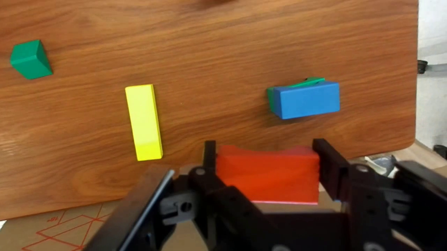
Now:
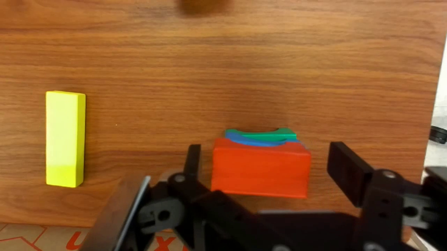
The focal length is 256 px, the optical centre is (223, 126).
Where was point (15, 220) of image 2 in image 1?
[114, 197]
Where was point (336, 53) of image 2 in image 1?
[341, 10]
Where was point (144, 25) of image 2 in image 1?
[190, 19]
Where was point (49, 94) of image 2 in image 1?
[127, 90]
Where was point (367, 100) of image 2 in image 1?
[369, 42]
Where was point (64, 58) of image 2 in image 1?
[130, 58]
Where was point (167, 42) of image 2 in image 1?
[210, 28]
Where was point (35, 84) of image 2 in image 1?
[109, 85]
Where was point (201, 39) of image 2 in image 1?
[236, 21]
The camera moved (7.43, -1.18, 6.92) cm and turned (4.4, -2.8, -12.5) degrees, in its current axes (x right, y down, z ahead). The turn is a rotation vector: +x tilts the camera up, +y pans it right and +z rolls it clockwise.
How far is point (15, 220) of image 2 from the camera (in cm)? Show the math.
In image 1: (114, 197)
Lens distortion: small
Corrected for the turn = (114, 197) rotated by (-4.4, 2.8, 12.5) degrees = (112, 193)
Shift in x = 112 - 15 = 97 px
Pixels from centre = 112 - 223 = -111 px
Depth = (focal length * move right - pixels from centre * move ahead) / shift = (256 * 7.43 - (-111) * 6.92) / 97 = (1902.08 - (-768.12)) / 97 = 2670.2 / 97 = 27.5 cm
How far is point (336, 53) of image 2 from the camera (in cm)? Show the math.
In image 1: (341, 10)
Lens distortion: small
Corrected for the turn = (341, 10) rotated by (-4.4, 2.8, 12.5) degrees = (373, 59)
Shift in x = 373 - 336 = 37 px
Pixels from centre = 373 - 223 = 150 px
Depth = (focal length * move right - pixels from centre * move ahead) / shift = (256 * 7.43 - 150 * 6.92) / 37 = (1902.08 - 1038) / 37 = 864.08 / 37 = 23.4 cm
